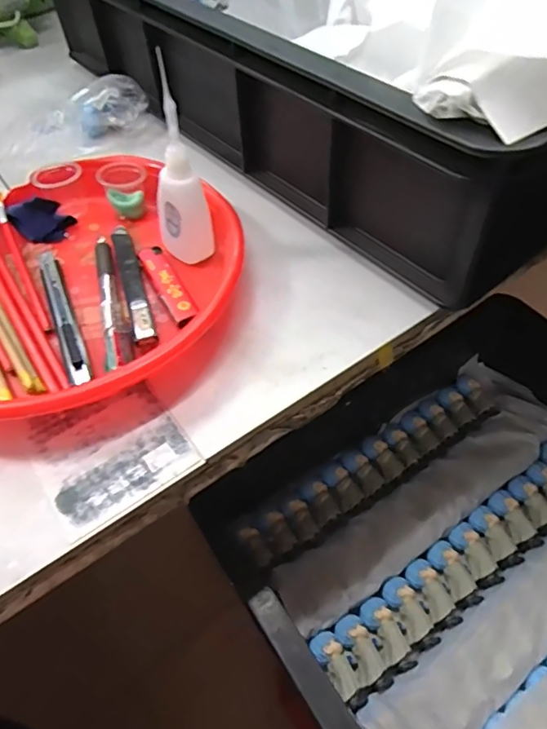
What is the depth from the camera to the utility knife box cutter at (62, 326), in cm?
35.2
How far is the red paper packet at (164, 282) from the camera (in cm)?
36.2
